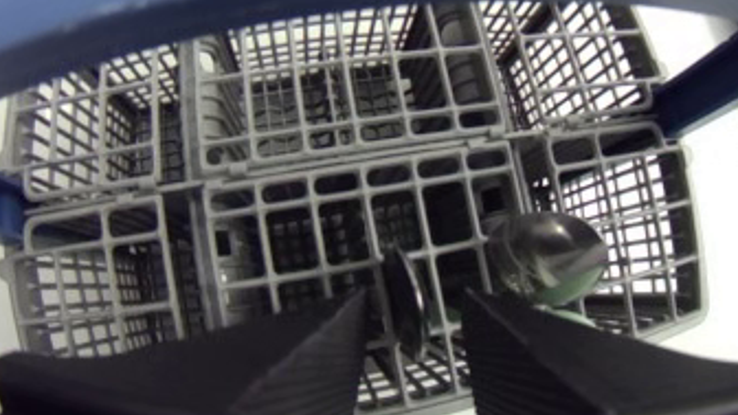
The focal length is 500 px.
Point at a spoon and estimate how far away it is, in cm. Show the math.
Location: (545, 258)
Opposite edges: (490, 260), (607, 260)
Size in the image = 607 − 490 = 117 px
Real size ≈ 3.1 cm
Distance from the camera = focal length × real size ÷ size in the image = 500 × 3.1 ÷ 117 = 13.2 cm
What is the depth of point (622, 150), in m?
0.16
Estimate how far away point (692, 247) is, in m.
0.15
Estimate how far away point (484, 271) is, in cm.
13.7
